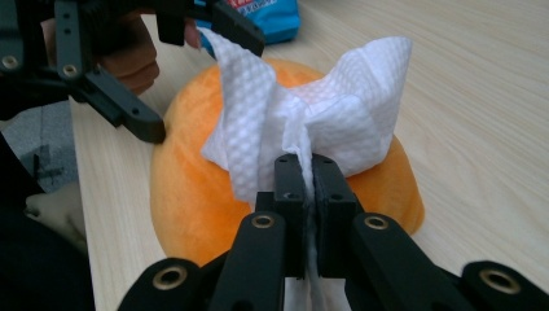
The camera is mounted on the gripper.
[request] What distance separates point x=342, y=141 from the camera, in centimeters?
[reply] It's 10.2 cm away.
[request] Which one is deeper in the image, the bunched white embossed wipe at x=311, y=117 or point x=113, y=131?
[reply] Point x=113, y=131 lies farther out.
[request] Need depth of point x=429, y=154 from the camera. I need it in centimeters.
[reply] It's 20.2 cm away.
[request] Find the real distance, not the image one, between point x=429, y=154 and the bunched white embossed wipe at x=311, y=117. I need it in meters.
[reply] Somewhere around 0.144 m.
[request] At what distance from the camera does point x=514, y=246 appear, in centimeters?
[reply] Maybe 15.8 cm.
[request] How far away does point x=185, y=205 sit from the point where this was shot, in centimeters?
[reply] Depth: 10.9 cm.
